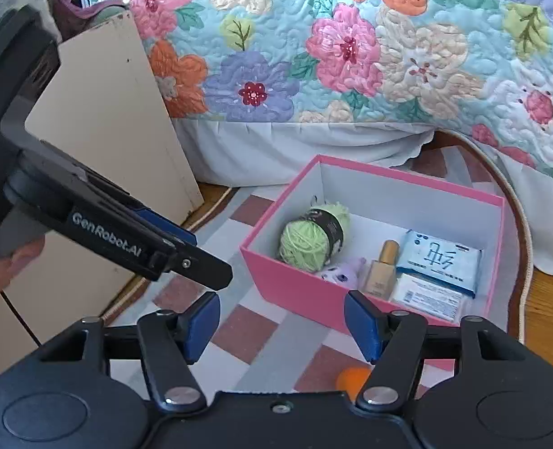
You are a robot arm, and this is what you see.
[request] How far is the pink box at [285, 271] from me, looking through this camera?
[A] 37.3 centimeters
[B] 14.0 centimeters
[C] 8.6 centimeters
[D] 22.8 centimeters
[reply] A
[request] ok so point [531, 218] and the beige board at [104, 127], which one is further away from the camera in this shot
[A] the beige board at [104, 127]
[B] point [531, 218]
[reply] A
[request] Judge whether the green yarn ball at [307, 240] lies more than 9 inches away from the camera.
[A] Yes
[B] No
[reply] A
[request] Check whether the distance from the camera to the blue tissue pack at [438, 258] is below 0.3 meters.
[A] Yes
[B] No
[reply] B
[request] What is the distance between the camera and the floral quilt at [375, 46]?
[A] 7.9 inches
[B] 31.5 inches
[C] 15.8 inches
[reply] C
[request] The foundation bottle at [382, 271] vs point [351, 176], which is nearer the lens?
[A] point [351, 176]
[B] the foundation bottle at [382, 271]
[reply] B
